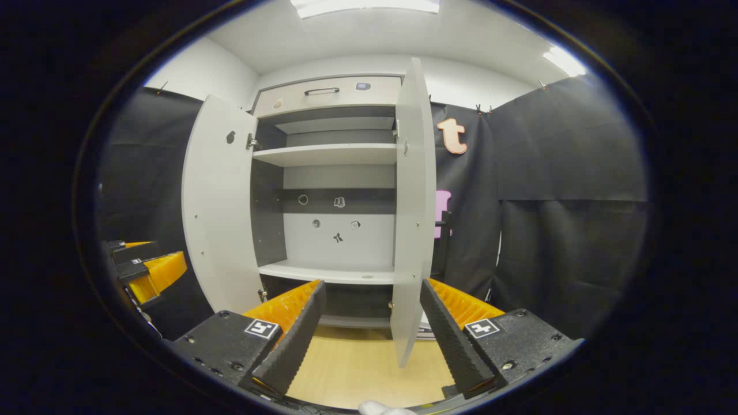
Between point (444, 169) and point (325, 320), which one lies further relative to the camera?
point (444, 169)

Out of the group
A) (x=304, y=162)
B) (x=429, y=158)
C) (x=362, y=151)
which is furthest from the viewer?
(x=304, y=162)

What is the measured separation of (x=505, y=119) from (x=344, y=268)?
139.5 cm

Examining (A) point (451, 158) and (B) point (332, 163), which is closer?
(B) point (332, 163)

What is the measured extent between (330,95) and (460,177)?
0.89 metres

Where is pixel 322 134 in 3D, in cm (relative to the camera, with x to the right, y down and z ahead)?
(-22.1, -40.6, 76.0)

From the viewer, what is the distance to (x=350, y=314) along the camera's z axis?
0.69m

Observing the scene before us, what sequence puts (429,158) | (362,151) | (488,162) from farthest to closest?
(488,162) → (362,151) → (429,158)

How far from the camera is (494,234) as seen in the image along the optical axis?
1.02 m

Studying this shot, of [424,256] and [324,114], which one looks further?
[324,114]

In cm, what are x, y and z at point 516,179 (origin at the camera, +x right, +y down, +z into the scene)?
(88.0, -22.1, 84.2)

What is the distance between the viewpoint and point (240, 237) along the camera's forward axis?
0.47 metres

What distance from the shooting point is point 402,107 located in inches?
14.84

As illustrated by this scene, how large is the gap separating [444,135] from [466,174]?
31.9cm

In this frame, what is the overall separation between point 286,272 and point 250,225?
0.23 metres

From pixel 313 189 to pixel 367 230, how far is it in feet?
1.06

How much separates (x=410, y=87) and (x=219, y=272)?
0.68 m

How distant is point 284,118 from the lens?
52.7cm

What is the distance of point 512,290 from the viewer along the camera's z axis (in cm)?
83.5

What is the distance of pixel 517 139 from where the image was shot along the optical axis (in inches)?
30.39

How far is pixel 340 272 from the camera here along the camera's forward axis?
654 millimetres

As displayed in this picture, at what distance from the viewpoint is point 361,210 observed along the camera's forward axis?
2.681 ft

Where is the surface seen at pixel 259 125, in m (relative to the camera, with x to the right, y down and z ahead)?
(-0.390, -0.343, 0.498)
